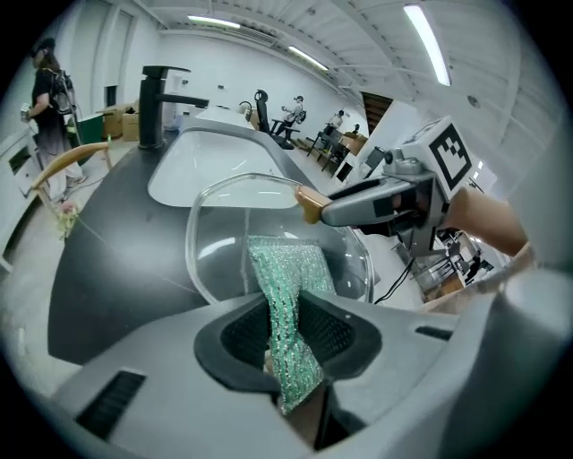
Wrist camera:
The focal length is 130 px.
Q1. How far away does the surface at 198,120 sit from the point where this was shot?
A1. Around 0.448 meters

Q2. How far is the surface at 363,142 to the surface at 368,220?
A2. Around 4.230 meters

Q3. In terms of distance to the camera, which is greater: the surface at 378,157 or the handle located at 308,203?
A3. The surface at 378,157

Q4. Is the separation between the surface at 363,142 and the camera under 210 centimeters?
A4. No

